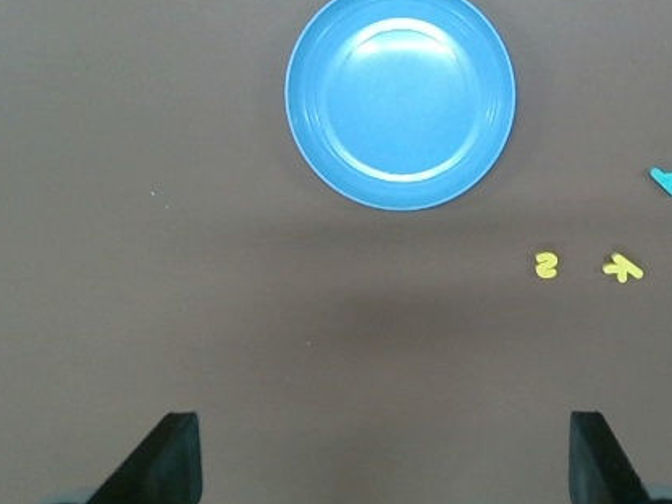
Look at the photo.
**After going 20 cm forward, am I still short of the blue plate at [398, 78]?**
Yes.

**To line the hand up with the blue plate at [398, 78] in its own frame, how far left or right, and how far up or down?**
Left by 1.5 cm, up by 12.5 cm.

